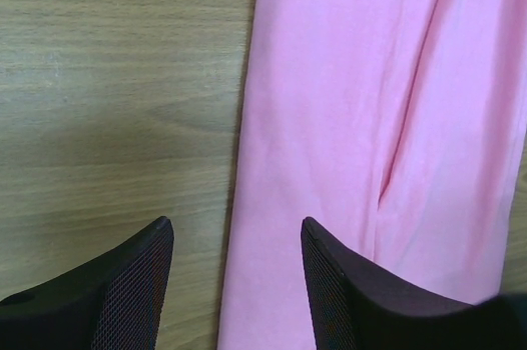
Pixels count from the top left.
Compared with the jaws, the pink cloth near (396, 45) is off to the right.
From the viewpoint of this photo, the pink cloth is 9.7 inches away.
